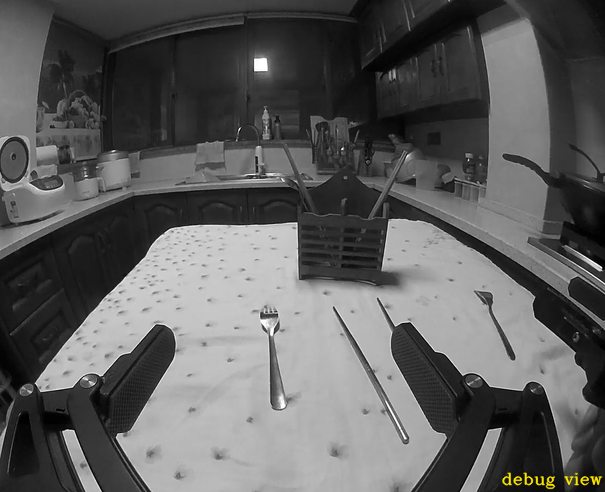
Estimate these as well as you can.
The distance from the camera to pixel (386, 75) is 159.4 cm.
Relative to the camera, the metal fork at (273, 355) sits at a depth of 27.2 cm.
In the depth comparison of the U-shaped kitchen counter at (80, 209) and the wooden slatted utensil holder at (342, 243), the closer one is the wooden slatted utensil holder.
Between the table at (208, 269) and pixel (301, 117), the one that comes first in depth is the table at (208, 269).
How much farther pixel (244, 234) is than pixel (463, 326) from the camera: 35.2 cm.
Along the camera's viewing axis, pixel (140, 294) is 36.7 cm out.
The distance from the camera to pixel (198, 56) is 167.1 cm.
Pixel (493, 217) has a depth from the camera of 74.7 cm.
